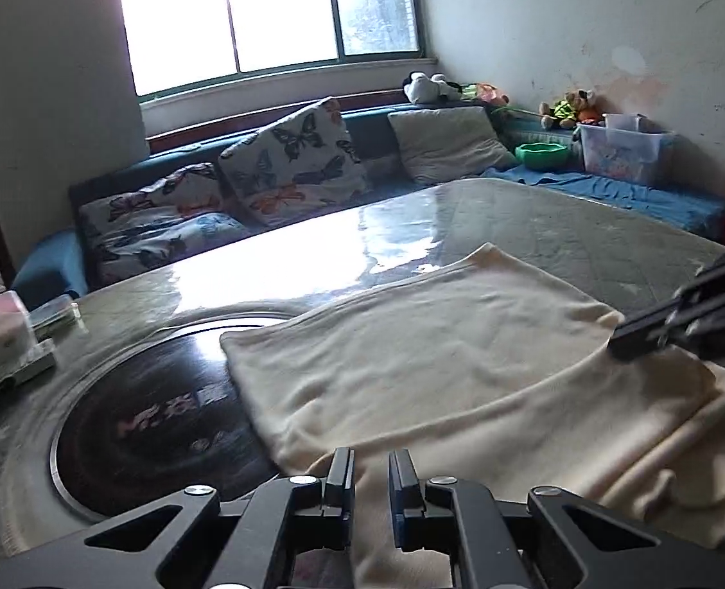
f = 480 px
camera to the spot at pixel (117, 4) distance pls Answer: 64.6 inches
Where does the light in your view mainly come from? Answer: Daylight from the window
What depth does the camera see the round table at (592, 227) at? Answer: 21.6 inches
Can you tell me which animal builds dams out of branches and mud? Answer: The beaver
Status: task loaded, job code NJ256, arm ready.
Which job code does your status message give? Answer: The job code is NJ256.
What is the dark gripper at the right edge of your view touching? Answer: A beige piece of fabric
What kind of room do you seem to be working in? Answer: A living room
